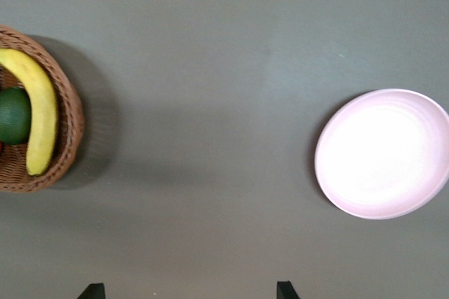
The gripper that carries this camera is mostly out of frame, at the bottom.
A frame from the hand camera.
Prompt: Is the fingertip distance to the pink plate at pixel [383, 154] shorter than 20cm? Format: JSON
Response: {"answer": false}

